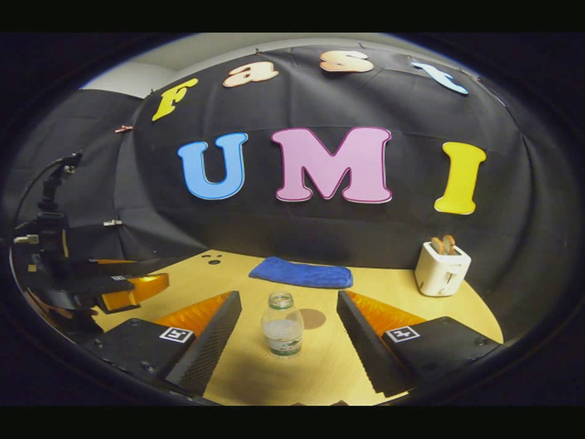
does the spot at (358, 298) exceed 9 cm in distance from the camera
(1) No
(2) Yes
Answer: 2
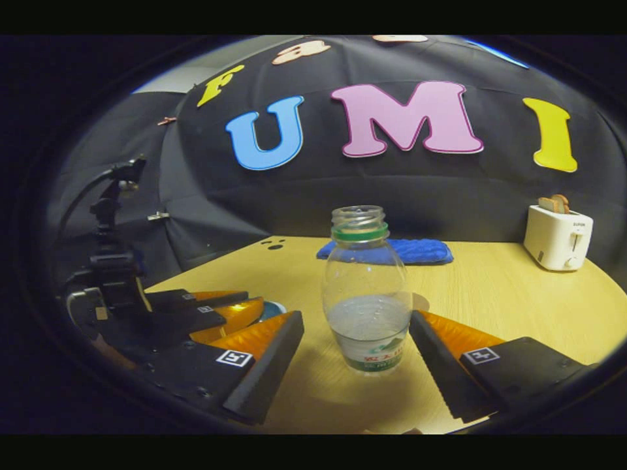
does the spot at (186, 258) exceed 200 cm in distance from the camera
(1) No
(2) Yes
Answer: 1
